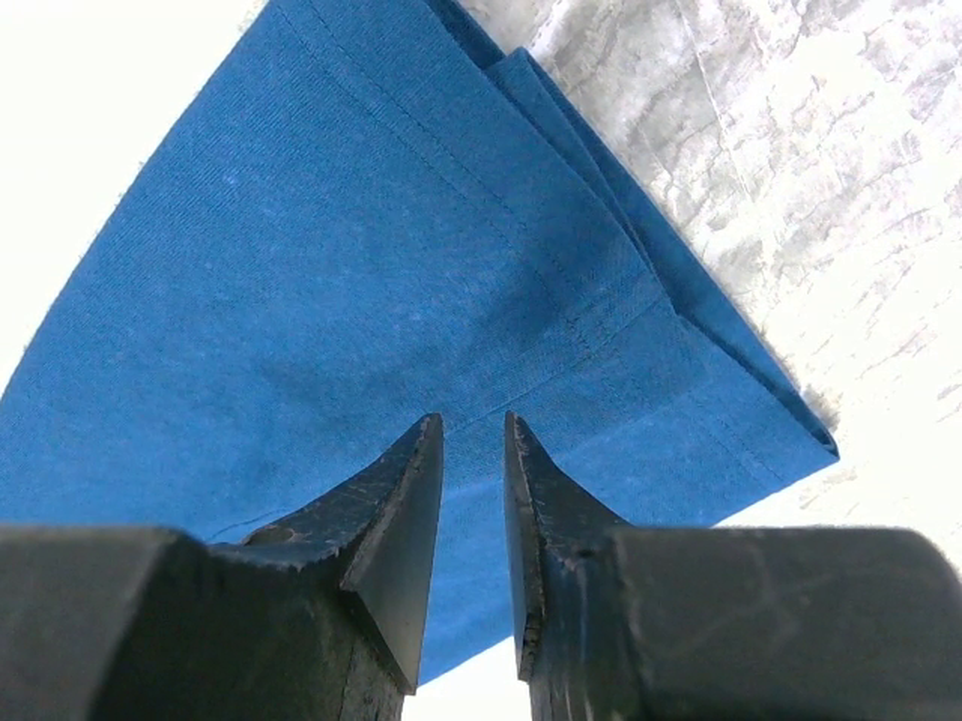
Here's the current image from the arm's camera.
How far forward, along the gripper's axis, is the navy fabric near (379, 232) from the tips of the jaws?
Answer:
47 millimetres
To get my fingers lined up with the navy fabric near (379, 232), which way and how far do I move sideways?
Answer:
26 millimetres left
